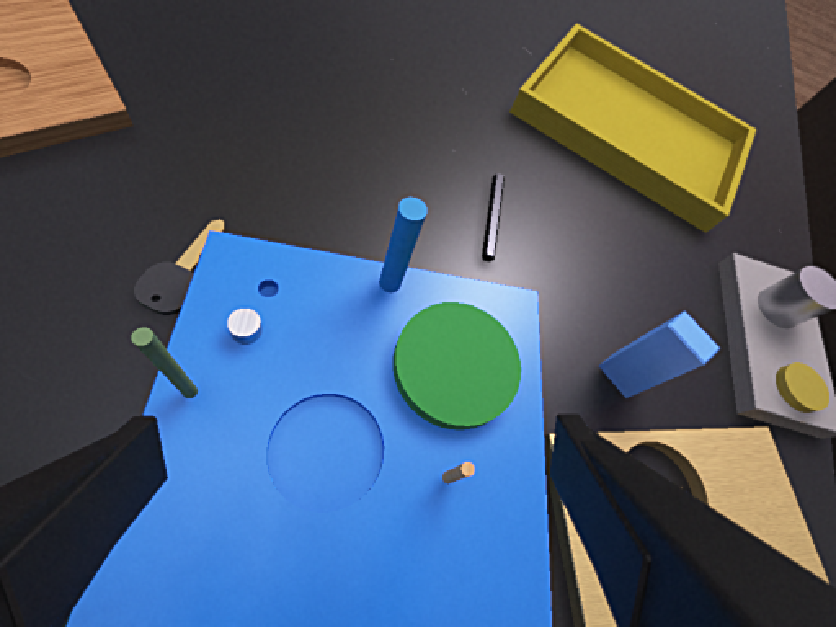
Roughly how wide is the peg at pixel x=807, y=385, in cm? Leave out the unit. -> 2.7
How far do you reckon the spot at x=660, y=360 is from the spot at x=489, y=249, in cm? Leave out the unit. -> 10.3
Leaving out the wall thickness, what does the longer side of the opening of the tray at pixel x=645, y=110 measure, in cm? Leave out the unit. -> 14.9
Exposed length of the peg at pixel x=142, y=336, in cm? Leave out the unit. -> 5.3
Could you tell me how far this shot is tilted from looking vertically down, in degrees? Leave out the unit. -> 28
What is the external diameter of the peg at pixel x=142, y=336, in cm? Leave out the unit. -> 0.5
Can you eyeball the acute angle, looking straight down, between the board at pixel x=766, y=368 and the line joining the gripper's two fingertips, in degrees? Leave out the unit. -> 77
